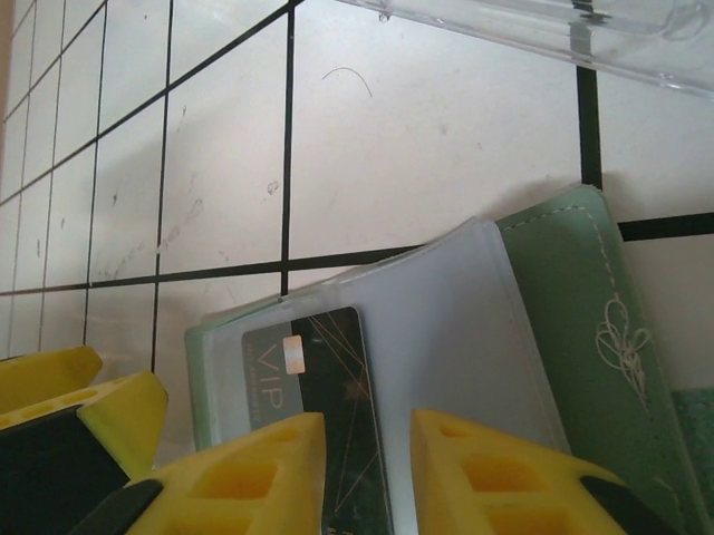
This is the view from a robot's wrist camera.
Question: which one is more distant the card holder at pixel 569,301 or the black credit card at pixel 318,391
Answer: the black credit card

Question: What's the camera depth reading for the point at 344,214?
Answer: about 14.0 cm

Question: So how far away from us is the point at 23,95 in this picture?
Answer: about 45.0 cm

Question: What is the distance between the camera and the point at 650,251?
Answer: about 8.5 cm

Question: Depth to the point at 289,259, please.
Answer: about 15.5 cm

